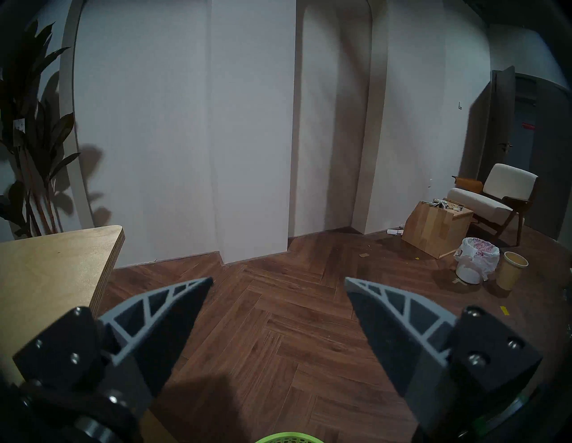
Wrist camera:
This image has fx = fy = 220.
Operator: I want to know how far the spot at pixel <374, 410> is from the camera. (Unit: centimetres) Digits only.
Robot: 66.8
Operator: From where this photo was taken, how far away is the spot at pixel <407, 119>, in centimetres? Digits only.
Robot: 173.4
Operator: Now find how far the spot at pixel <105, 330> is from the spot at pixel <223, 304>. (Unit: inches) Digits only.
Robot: 47.3
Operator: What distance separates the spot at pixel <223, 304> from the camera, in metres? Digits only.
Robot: 1.156
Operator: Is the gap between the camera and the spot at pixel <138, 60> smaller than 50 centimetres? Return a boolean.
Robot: false
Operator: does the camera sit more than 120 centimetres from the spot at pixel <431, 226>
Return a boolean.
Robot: true
